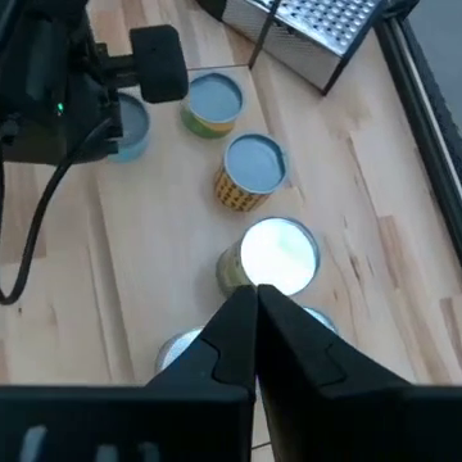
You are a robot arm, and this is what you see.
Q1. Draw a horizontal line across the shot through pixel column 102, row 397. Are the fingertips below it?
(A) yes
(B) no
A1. (B) no

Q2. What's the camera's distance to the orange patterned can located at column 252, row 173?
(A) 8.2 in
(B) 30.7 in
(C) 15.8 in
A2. (C) 15.8 in

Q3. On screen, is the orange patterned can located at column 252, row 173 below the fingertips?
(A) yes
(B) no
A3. (B) no

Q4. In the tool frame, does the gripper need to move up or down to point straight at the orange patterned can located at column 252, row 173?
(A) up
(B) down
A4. (B) down

